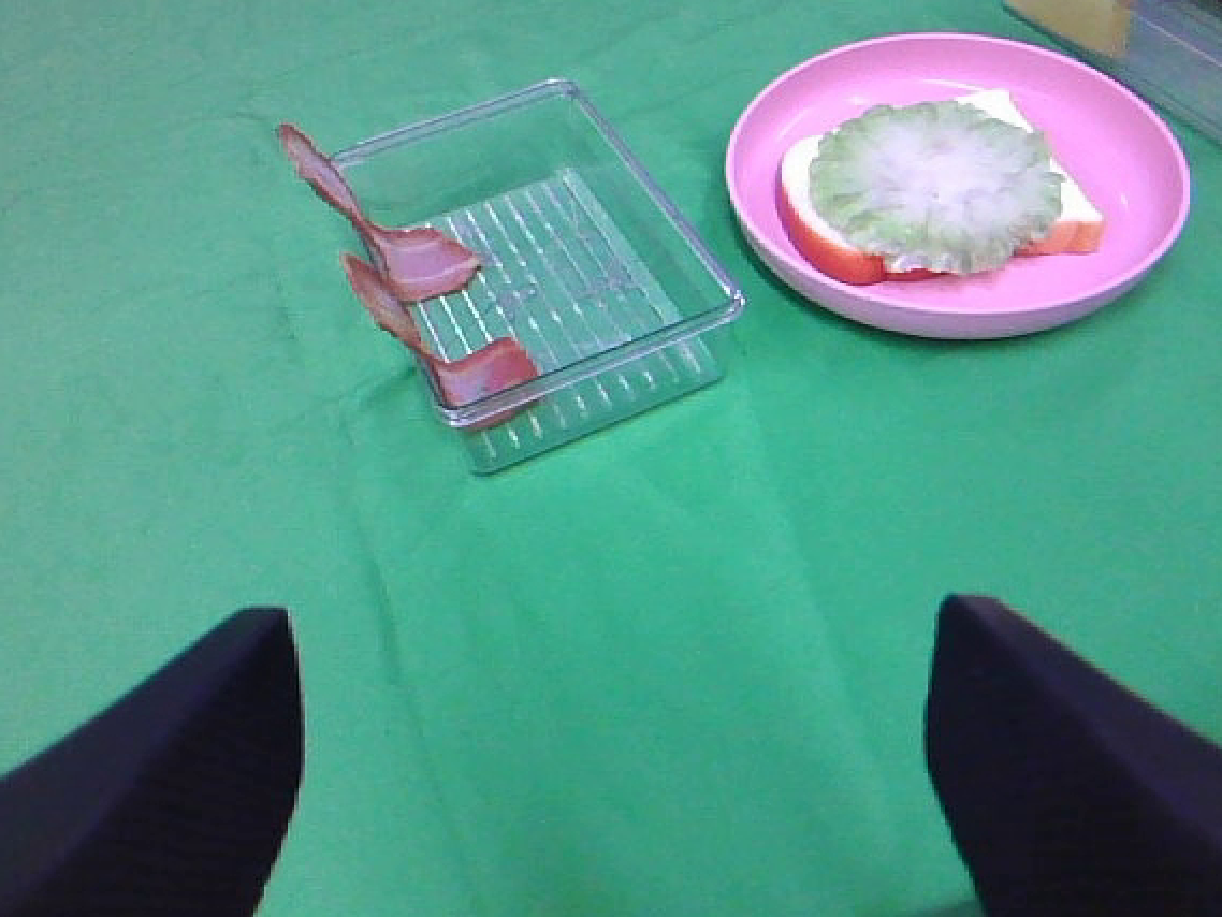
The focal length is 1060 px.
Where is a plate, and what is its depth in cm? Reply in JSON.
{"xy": [1117, 149], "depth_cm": 52.2}
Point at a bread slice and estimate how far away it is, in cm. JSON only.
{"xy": [1079, 228], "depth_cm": 48.6}
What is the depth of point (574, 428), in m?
0.45
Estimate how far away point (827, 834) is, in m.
0.34
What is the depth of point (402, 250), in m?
0.53
